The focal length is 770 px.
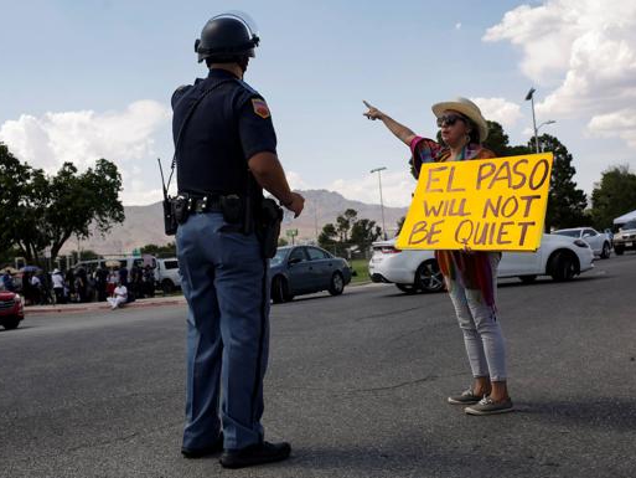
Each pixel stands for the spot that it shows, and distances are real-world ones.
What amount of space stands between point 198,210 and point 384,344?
4.99 m

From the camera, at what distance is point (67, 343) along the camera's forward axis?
10.7 m

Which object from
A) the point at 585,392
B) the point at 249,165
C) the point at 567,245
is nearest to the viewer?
the point at 249,165

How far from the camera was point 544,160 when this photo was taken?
15.6 feet

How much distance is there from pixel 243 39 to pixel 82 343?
24.9ft

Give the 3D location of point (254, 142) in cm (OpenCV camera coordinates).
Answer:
(-30, -46, 362)

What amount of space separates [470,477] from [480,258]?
1.68 meters

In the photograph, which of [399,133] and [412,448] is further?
[399,133]

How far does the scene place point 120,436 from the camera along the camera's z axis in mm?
4417

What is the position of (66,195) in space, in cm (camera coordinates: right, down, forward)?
(-1928, -333, 5808)

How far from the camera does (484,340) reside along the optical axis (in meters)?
4.65

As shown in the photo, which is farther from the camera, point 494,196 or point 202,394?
point 494,196

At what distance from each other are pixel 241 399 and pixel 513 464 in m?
1.29

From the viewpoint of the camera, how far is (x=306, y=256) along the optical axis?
69.1 feet

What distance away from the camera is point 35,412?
17.5 ft

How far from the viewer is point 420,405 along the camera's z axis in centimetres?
491

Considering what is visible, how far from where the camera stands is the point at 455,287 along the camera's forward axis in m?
4.83

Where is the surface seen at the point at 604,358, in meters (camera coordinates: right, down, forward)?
(2.43, 1.01, 6.59)

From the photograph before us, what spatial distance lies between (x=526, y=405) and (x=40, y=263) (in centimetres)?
6299

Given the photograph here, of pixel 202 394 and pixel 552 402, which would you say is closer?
pixel 202 394

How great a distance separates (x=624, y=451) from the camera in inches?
144

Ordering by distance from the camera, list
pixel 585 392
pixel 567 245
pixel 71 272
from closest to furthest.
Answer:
1. pixel 585 392
2. pixel 567 245
3. pixel 71 272

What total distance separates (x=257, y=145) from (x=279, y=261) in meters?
16.6
